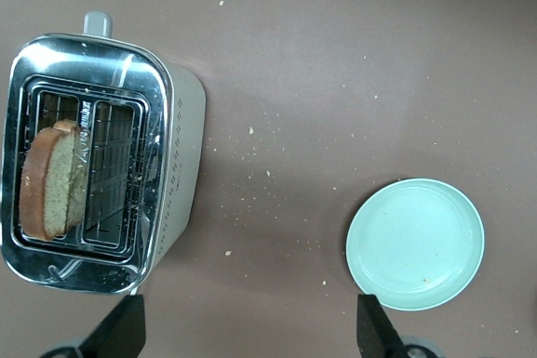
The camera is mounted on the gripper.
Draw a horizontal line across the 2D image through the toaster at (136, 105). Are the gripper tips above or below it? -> below
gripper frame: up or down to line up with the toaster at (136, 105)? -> up
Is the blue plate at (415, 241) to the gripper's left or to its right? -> right
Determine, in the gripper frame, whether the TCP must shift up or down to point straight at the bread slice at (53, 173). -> up
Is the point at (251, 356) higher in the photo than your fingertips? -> no
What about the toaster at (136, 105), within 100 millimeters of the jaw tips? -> no
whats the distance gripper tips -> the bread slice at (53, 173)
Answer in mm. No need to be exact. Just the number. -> 229
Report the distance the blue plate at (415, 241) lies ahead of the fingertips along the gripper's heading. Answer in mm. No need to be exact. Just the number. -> 360
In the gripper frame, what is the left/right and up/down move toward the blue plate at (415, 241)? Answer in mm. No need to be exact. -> right: 217, down: 81
